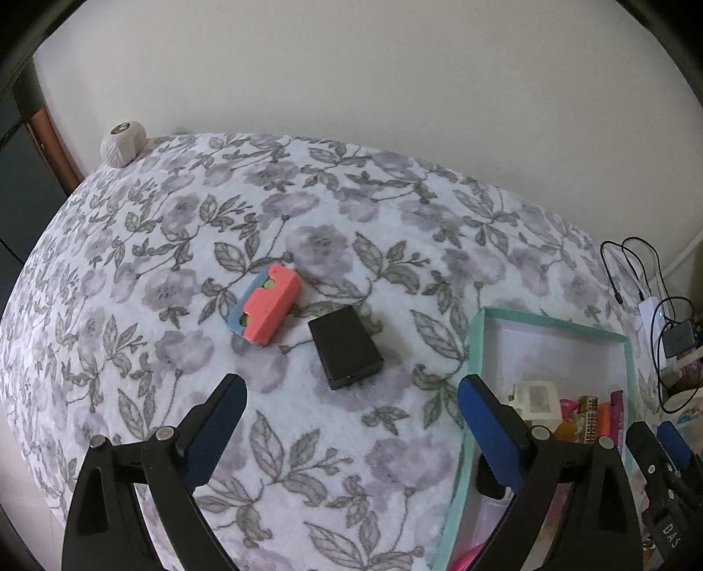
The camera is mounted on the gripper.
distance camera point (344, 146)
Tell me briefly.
Somewhere near 13.9 in.

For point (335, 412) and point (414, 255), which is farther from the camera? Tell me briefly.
Point (414, 255) is further away.

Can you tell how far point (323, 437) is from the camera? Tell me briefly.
7.3 in or so.

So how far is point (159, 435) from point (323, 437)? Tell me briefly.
It comes to 5.6 in.

